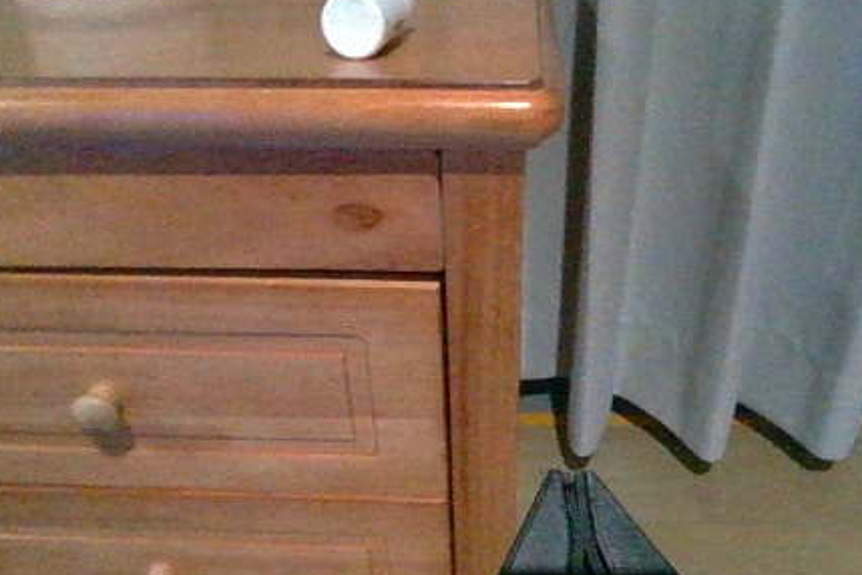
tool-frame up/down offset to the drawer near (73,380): down: 17.7cm
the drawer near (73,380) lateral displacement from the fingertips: left: 24.4cm
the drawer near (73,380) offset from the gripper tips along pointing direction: 28.5cm
